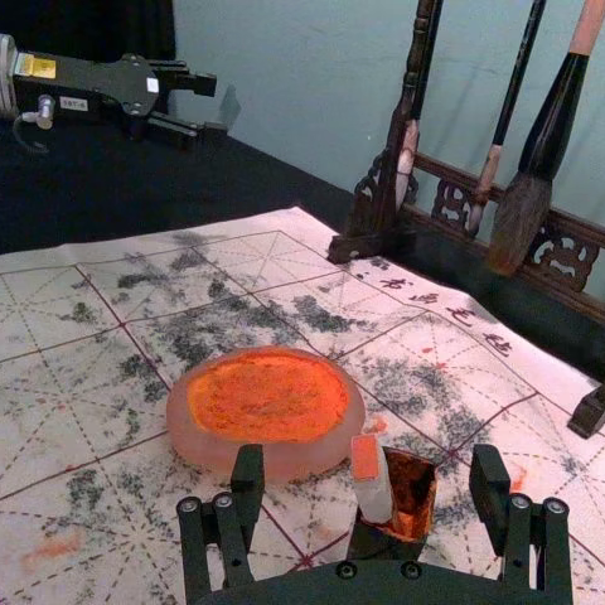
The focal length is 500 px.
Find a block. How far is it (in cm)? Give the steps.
Location: (371, 482)
Edges: (351, 482), (389, 476)
Size in pixels = sqrt((389 - 351)**2 + (482 - 476)**2) = 38 px
True size ~ 1.1 cm
Depth = focal length * true size / size in pixels = 500 * 1.1 / 38 = 14.5 cm
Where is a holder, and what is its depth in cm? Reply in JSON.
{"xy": [416, 494], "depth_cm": 21.2}
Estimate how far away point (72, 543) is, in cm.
19.8
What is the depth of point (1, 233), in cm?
41.9
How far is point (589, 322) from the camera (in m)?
0.412
